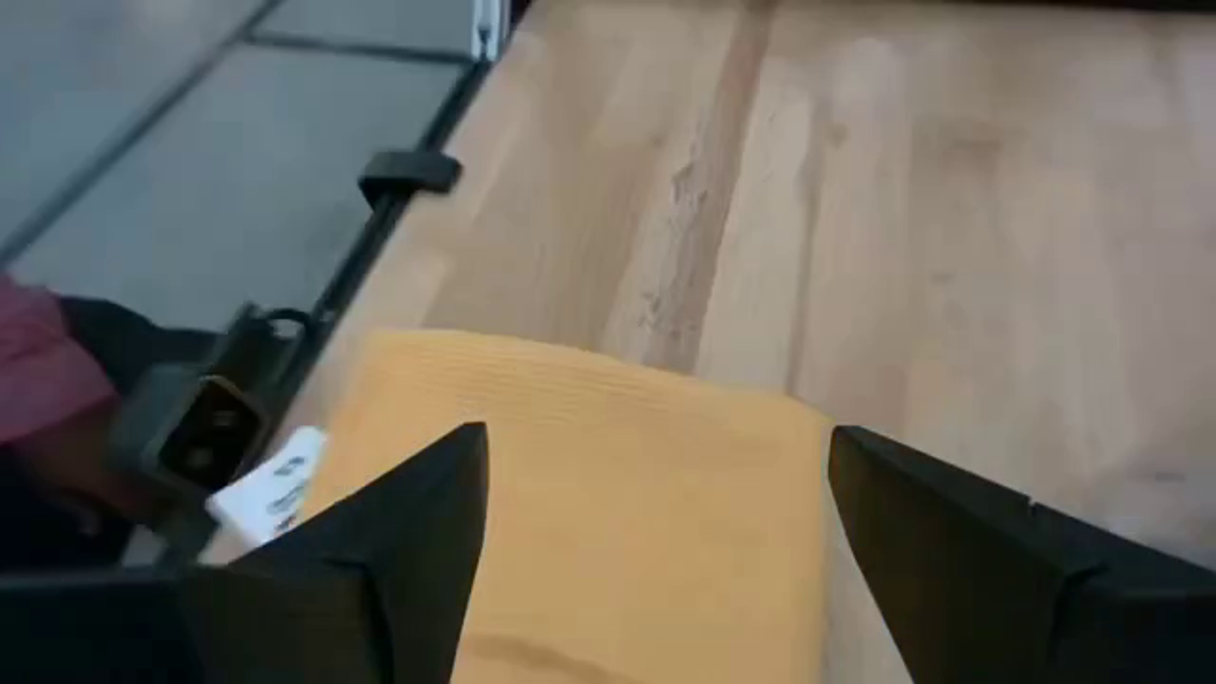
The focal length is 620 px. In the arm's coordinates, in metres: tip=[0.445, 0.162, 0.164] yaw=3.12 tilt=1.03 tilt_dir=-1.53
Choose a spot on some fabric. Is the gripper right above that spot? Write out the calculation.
Fabric: at (652, 569)
Going straight down, the gripper lands at: (686, 631)
Error right in the image ≈ -0.010 m
Error up in the image ≈ 0.022 m
Image right, in the arm's axes = (cos(yaw), sin(yaw)) = (cos(3.12), sin(3.12)) = (-1.000, 0.022)
Image up, in the arm's axes = (-sin(yaw), cos(yaw)) = (-0.022, -1.000)
Move = error right × image right + error up × image up = -0.010 × (-1.000, 0.022) + 0.022 × (-0.022, -1.000) = (0.010, -0.022) m
Target = tip + move = (0.445, 0.162) + (0.010, -0.022) = (0.455, 0.140) m
Length of the move = √(0.010² + (-0.022)²) = 0.024 m
Lined up (within 0.02 m)? 0.024 ≥ 0.02, so no
